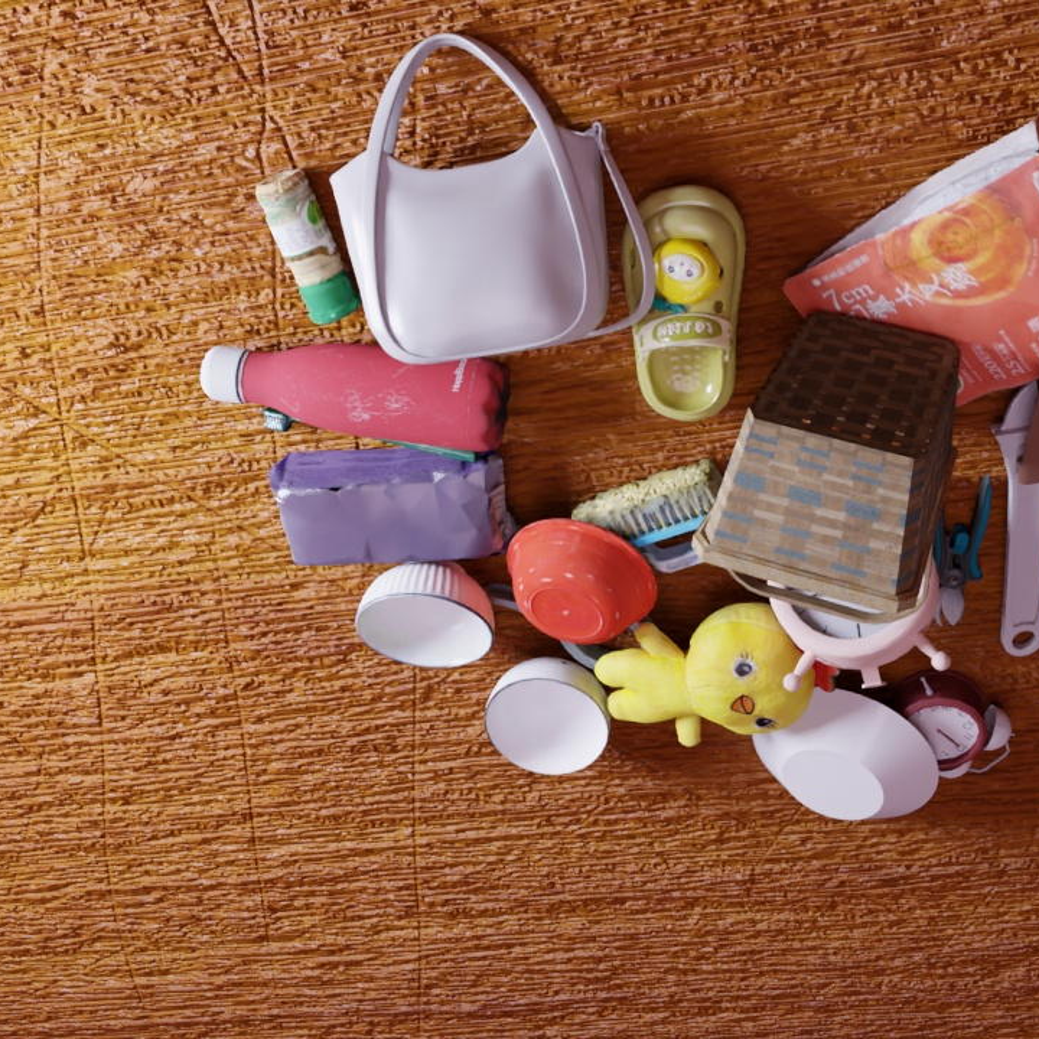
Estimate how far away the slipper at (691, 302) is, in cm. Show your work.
Opposite edges: (688, 184), (688, 422)
Real size parallel to the image plane ≈ 17.5 cm
Size in the image = 422 − 184 = 238 px
Focal length ≈ 1320 px
Depth = focal length × real size ÷ size in the image = 1320 × 17.5 ÷ 238 = 97.1 cm
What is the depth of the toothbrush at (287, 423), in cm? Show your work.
Opposite edges: (262, 416), (476, 460)
Real size parallel to the image plane ≈ 17.7 cm
Size in the image = √((476 − 262)² + (460 − 416)²) = 218 px
Depth = focal length × real size ÷ size in the image = 1320 × 17.7 ÷ 218 = 107.2 cm
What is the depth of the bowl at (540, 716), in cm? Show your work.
Opposite edges: (484, 719), (611, 719)
Real size parallel to the image plane ≈ 11.6 cm
Size in the image = 611 − 484 = 127 px
Depth = focal length × real size ÷ size in the image = 1320 × 11.6 ÷ 127 = 120.6 cm
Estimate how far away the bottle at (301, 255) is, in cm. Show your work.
Opposite edges: (275, 174), (340, 320)
Real size parallel to the image plane ≈ 12.0 cm
Size in the image = √((340 − 275)² + (320 − 174)²) = 160 px
Depth = focal length × real size ÷ size in the image = 1320 × 12.0 ÷ 160 = 99.0 cm
